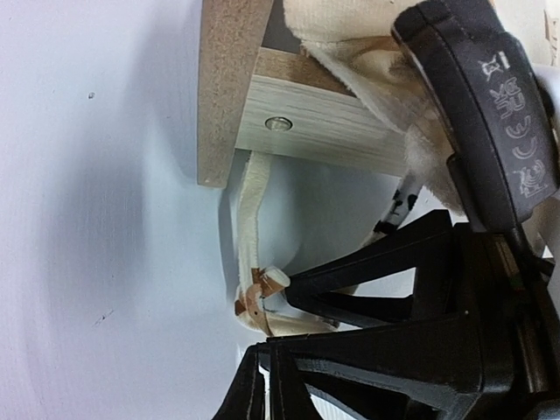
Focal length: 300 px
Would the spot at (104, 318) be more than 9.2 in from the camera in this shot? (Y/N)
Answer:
N
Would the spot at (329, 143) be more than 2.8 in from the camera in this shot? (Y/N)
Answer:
Y
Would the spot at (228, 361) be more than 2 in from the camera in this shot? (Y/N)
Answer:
Y
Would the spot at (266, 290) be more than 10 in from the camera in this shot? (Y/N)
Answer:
N
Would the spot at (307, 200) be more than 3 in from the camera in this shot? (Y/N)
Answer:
Y
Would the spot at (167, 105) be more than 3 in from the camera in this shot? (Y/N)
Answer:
Y
